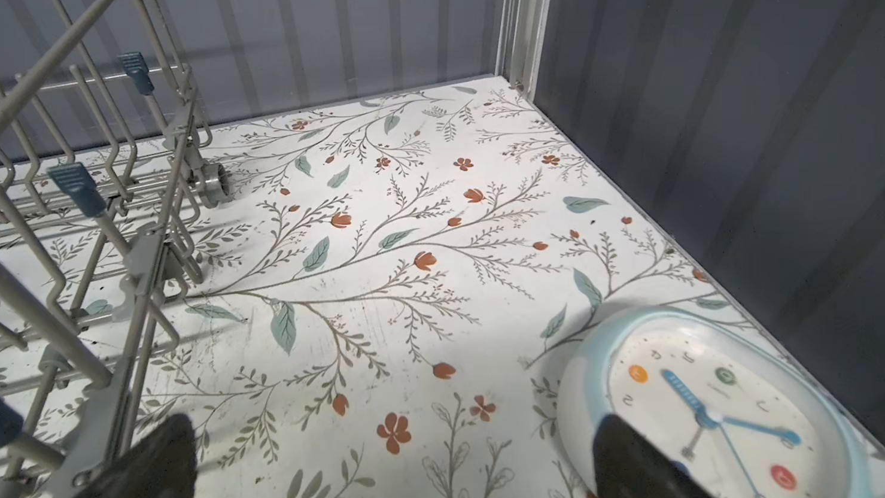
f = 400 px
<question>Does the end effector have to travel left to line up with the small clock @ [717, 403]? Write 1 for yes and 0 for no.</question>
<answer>0</answer>
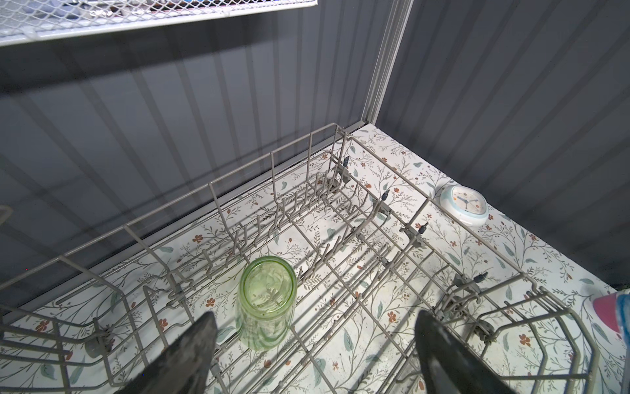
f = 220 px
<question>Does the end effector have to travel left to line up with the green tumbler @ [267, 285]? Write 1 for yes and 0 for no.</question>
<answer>1</answer>
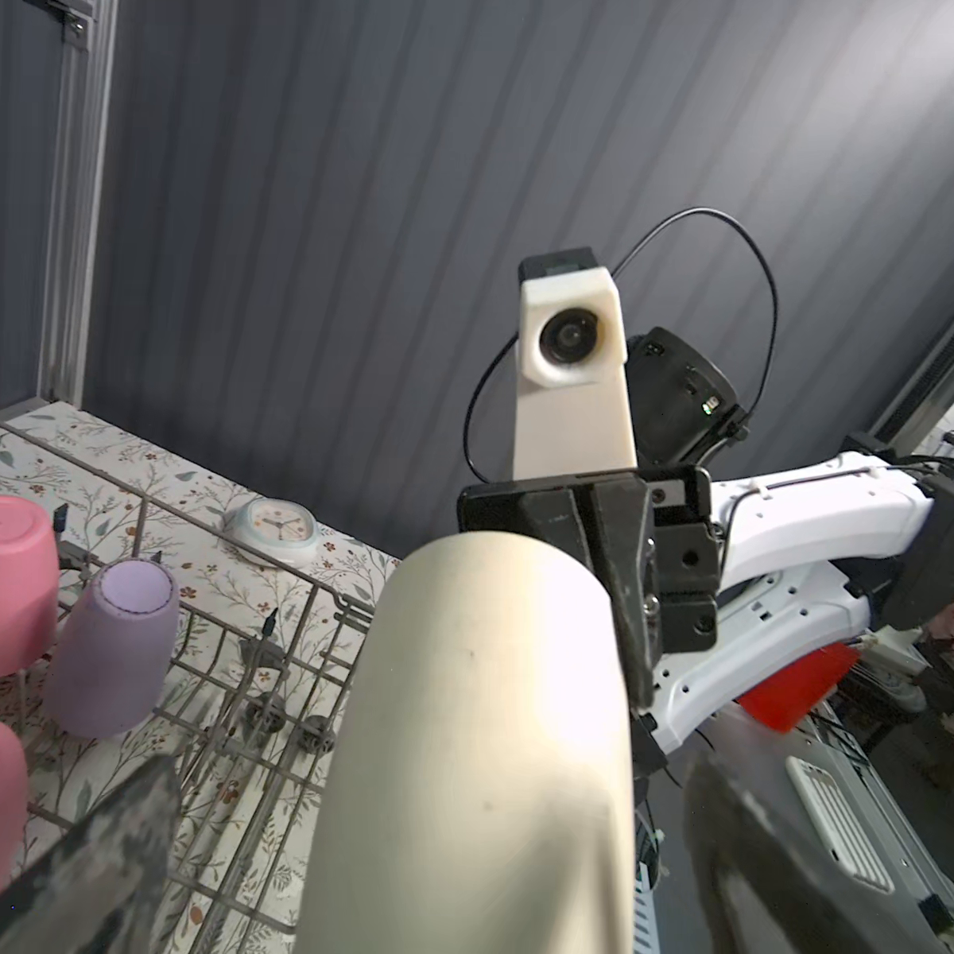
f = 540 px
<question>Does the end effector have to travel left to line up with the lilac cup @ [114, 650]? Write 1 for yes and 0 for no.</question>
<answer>1</answer>
